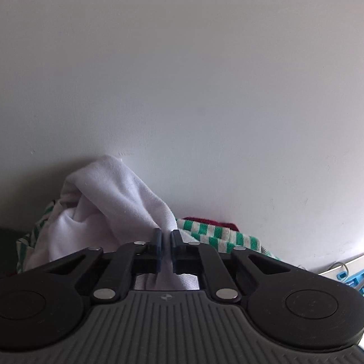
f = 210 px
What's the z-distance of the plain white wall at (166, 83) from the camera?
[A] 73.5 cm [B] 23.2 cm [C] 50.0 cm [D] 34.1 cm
B

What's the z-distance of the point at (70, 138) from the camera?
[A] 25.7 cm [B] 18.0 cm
A

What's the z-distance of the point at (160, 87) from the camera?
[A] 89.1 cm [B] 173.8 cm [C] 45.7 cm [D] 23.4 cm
D

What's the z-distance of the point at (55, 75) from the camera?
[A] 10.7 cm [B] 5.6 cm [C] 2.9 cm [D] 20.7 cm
D

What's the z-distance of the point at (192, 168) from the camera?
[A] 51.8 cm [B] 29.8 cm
B

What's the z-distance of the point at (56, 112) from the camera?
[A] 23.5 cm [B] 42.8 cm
A

